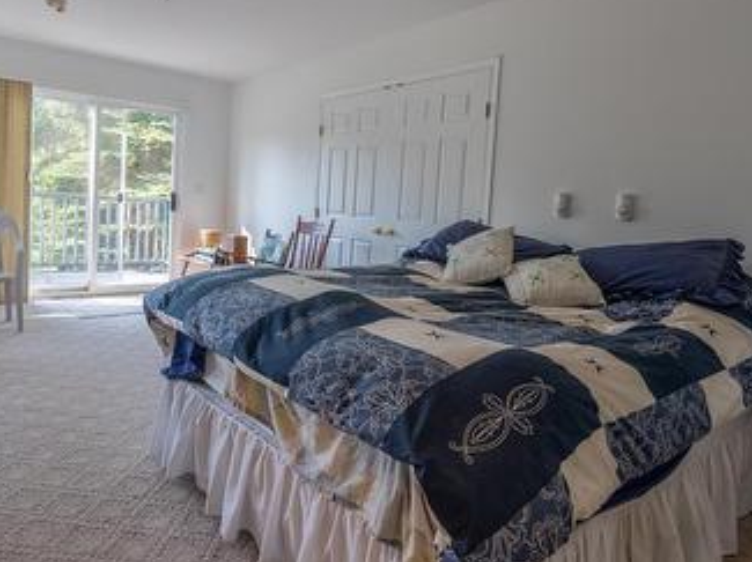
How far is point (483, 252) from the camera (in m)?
2.50
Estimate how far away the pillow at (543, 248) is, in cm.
255.5
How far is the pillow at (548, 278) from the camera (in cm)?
216.8
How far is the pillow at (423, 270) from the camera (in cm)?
275.1
